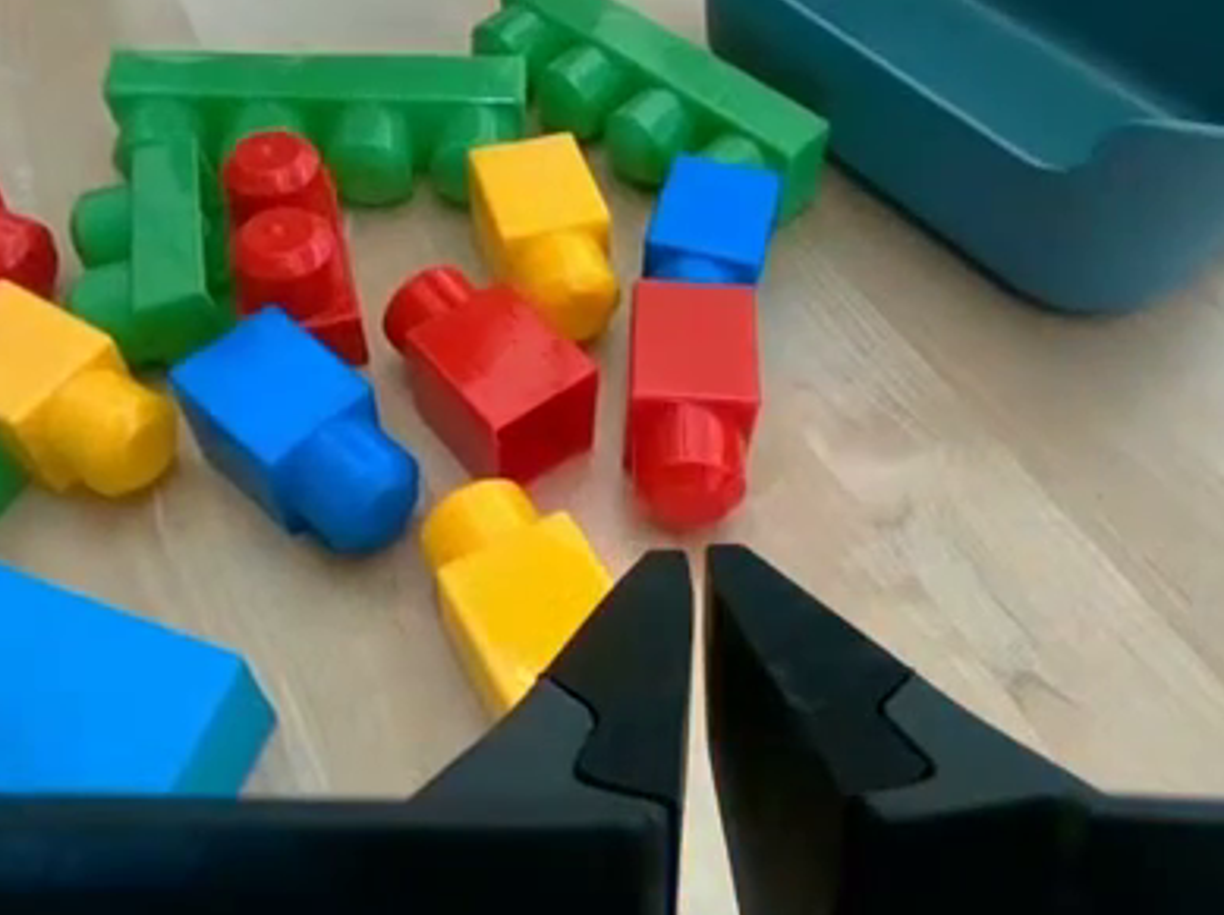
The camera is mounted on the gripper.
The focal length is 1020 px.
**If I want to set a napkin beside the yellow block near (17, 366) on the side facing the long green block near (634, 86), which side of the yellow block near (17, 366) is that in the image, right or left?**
Right

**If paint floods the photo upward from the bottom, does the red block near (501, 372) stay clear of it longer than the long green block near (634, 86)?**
No

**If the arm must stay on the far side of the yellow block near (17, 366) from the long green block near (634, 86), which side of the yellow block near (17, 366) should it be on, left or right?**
Left

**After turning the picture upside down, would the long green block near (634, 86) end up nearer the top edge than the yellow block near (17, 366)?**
No

